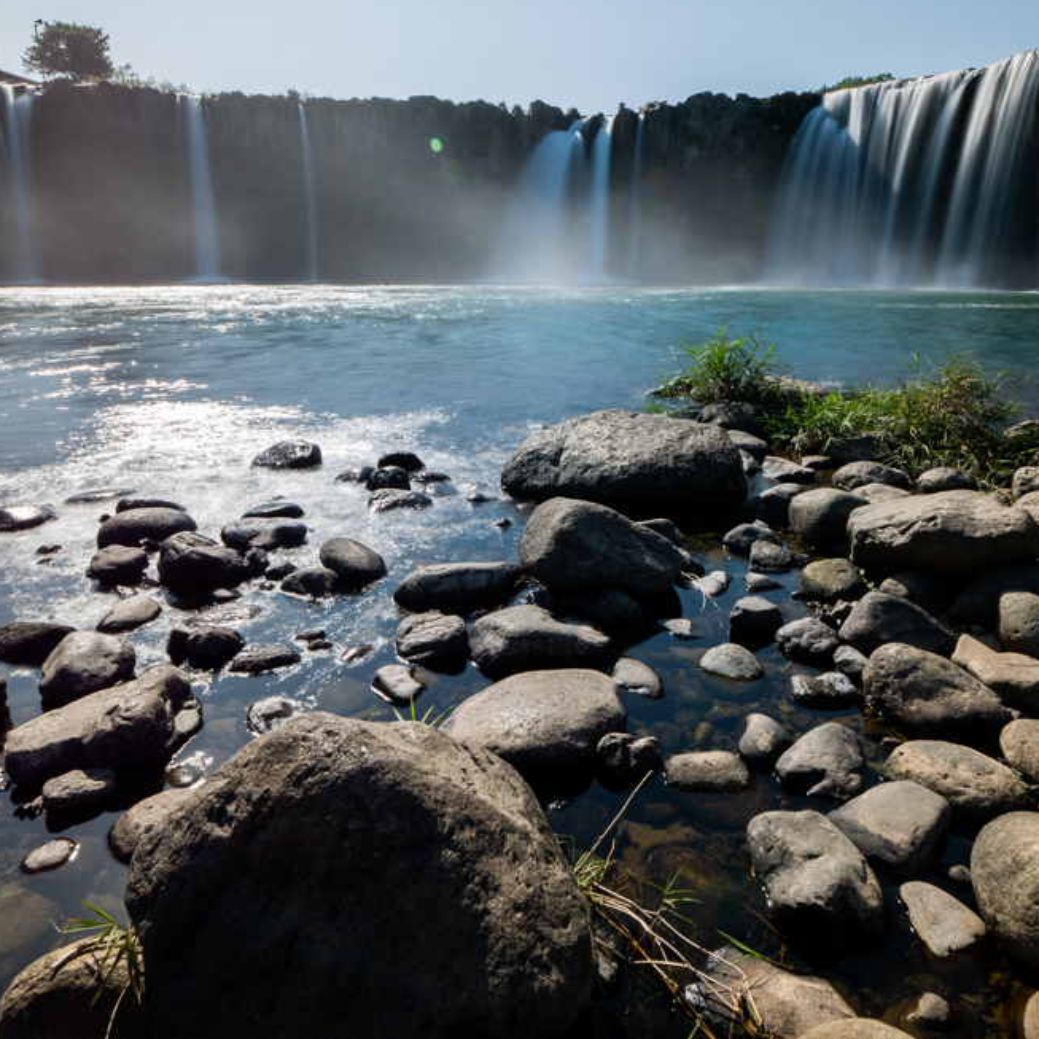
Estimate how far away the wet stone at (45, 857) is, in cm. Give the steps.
Edge pixels: (23, 871), (74, 841)
Real size ≈ 19.3 cm
Size in pixels = √((74 - 23)² + (871 - 841)²) = 59 px
Focal length ≈ 690 px
Depth = focal length × real size / size in pixels = 690 × 19.3 / 59 = 225.7 cm
